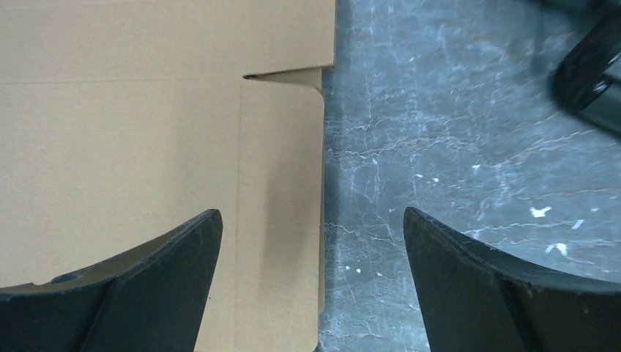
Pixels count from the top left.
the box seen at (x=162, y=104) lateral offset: 103mm left
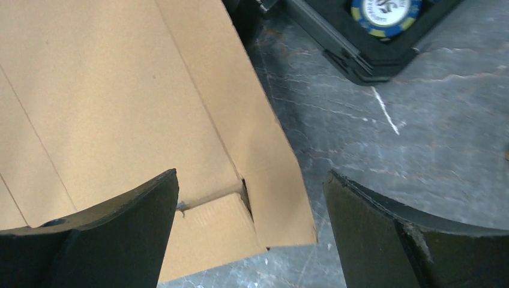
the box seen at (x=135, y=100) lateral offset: 105mm left
